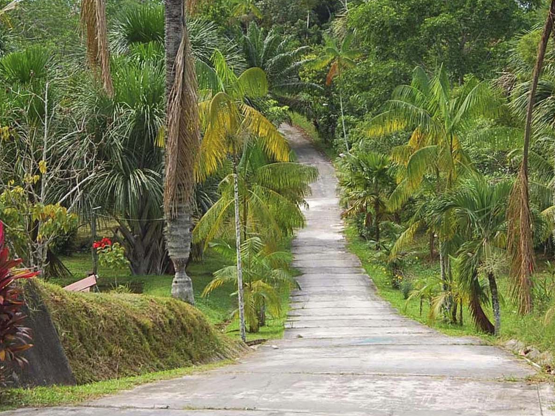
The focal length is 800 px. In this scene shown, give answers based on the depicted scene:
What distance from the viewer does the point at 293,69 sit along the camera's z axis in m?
54.5

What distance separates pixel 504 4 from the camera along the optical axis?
122 feet

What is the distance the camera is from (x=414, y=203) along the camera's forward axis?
1400 inches

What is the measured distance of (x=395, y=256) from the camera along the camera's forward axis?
27.2 m

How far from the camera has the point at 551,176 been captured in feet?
79.9

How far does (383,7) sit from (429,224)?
20.5 meters

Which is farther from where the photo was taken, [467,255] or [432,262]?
[432,262]

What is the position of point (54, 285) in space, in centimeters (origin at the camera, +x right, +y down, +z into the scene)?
(-274, 95, 977)

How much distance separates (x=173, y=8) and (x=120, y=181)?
1098cm

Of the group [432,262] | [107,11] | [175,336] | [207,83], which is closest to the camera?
[175,336]

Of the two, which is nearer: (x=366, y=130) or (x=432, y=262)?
(x=366, y=130)

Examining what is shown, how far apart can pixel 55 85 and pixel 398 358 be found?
45.9 ft

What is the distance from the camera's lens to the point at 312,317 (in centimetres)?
2524

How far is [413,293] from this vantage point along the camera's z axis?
23.5m

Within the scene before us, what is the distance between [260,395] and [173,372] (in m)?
3.42

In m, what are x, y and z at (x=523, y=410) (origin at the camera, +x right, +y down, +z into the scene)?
(2.20, 1.81, 7.15)

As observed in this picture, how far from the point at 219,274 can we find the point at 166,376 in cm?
1063

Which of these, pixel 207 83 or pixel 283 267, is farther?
pixel 283 267

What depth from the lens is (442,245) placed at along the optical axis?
21659 millimetres

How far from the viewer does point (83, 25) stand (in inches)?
556

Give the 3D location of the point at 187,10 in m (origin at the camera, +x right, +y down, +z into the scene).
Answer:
(-1.86, -4.09, 16.50)

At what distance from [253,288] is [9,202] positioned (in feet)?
29.4

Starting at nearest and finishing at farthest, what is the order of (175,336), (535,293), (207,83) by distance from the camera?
1. (175,336)
2. (535,293)
3. (207,83)
